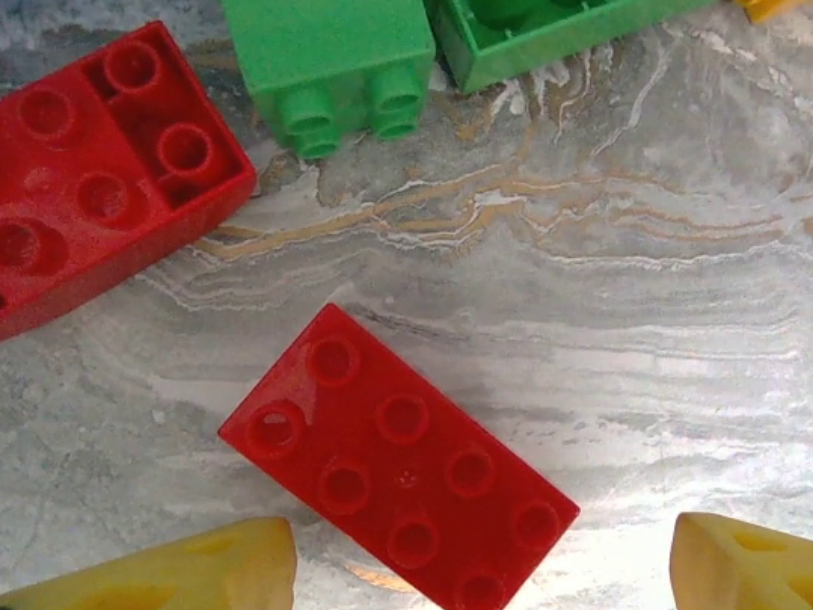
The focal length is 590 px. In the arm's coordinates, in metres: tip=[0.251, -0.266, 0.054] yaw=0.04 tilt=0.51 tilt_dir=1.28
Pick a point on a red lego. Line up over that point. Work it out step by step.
Red lego: at (346, 426)
Going straight down, the gripper lands at: (466, 521)
Gap right in the image ≈ -0.021 m
Gap up in the image ≈ 0.018 m
Image right, in the arm's axes = (cos(yaw), sin(yaw)) = (cos(0.04), sin(0.04)) = (0.999, 0.040)
Image up, in the arm's axes = (-sin(yaw), cos(yaw)) = (-0.040, 0.999)
Move = gap right × image right + gap up × image up = -0.021 × (0.999, 0.040) + 0.018 × (-0.040, 0.999) = (-0.022, 0.017) m
Goal = tip + move = (0.251, -0.266) + (-0.022, 0.017) = (0.229, -0.249) m
Length of the move = √((-0.022)² + 0.017²) = 0.028 m
Already lined up (within 0.02 m)? 0.028 ≥ 0.02, so no
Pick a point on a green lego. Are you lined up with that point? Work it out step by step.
Green lego: at (332, 36)
Going straight down, the gripper lands at: (466, 521)
Gap right in the image ≈ -0.023 m
Gap up in the image ≈ 0.082 m
Image right, in the arm's axes = (cos(yaw), sin(yaw)) = (cos(0.04), sin(0.04)) = (0.999, 0.040)
Image up, in the arm's axes = (-sin(yaw), cos(yaw)) = (-0.040, 0.999)
Move = gap right × image right + gap up × image up = -0.023 × (0.999, 0.040) + 0.082 × (-0.040, 0.999) = (-0.026, 0.081) m
Goal = tip + move = (0.251, -0.266) + (-0.026, 0.081) = (0.225, -0.185) m
Length of the move = √((-0.026)² + 0.081²) = 0.085 m
Lined up (within 0.02 m)? 0.085 ≥ 0.02, so no
